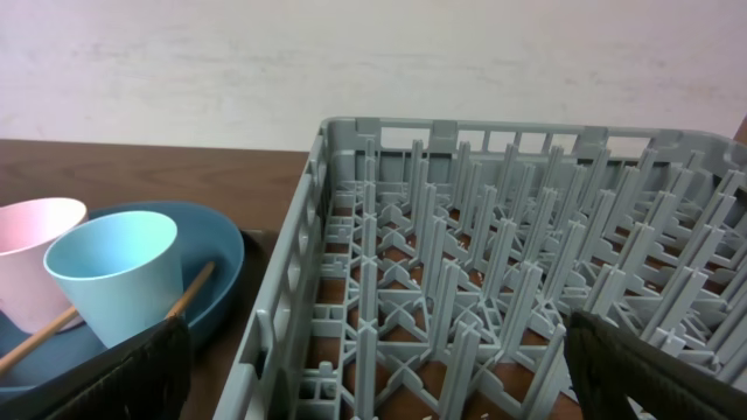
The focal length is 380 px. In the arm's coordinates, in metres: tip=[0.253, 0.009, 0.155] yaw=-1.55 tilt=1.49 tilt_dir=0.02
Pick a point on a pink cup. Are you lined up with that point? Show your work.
Pink cup: pixel (37, 219)
Going straight down, the gripper lands: below the picture
Offset right in the picture ≈ -0.258 m
Offset up in the picture ≈ 0.184 m
Picture right, in the arm's axes = (cos(yaw), sin(yaw)) = (cos(-1.55), sin(-1.55)) = (0.021, -1.000)
Picture up, in the arm's axes = (-sin(yaw), cos(yaw)) = (1.000, 0.021)
Move = offset right × picture right + offset up × picture up = -0.258 × (0.021, -1.000) + 0.184 × (1.000, 0.021) = (0.179, 0.262) m
New position = tip + move = (0.253, 0.009) + (0.179, 0.262) = (0.432, 0.271) m
Length of the move = √(0.179² + 0.262²) = 0.317 m
Lined up (within 0.02 m)? 0.317 ≥ 0.02, so no
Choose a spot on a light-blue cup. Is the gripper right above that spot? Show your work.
Light-blue cup: pixel (112, 263)
Going straight down, the gripper lands: below the picture
Offset right in the picture ≈ -0.192 m
Offset up in the picture ≈ 0.159 m
Picture right, in the arm's axes = (cos(yaw), sin(yaw)) = (cos(-1.55), sin(-1.55)) = (0.021, -1.000)
Picture up, in the arm's axes = (-sin(yaw), cos(yaw)) = (1.000, 0.021)
Move = offset right × picture right + offset up × picture up = -0.192 × (0.021, -1.000) + 0.159 × (1.000, 0.021) = (0.155, 0.195) m
New position = tip + move = (0.253, 0.009) + (0.155, 0.195) = (0.408, 0.204) m
Length of the move = √(0.155² + 0.195²) = 0.249 m
Lined up (within 0.02 m)? 0.249 ≥ 0.02, so no
